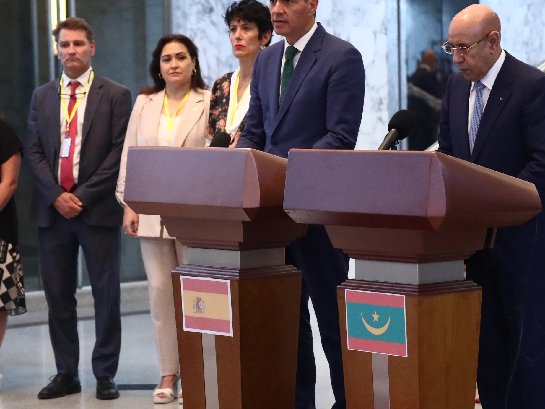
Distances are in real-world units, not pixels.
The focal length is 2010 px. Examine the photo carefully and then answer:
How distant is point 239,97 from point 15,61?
7172mm

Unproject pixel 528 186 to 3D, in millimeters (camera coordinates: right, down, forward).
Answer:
(626, -45, 4899)

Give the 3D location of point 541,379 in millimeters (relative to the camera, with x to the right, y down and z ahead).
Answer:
(805, 523, 5981)

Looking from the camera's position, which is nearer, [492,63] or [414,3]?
[492,63]

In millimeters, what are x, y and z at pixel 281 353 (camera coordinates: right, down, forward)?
(25, 417, 5620)

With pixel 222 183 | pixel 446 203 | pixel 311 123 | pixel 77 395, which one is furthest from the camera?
pixel 77 395

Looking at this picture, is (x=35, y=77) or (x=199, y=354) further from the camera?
(x=35, y=77)

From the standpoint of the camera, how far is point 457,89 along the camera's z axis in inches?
247

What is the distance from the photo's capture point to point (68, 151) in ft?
32.0

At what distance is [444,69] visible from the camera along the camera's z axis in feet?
57.0

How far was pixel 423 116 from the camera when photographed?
17.1 m

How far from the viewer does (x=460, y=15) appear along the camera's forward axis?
19.3 ft

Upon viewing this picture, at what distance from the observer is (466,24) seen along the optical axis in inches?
231

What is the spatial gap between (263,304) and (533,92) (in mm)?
1087

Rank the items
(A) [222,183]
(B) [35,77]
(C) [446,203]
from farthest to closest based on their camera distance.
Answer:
(B) [35,77] > (A) [222,183] > (C) [446,203]

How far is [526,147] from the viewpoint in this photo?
19.6 feet

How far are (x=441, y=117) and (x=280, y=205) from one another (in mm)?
1145

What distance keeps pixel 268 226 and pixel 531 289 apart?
2.89ft

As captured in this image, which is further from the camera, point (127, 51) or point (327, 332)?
point (127, 51)

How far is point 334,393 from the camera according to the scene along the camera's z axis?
6.73 meters

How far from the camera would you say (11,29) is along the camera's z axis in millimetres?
15515

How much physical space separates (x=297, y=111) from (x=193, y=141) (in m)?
2.75

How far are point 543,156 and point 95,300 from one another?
439 centimetres
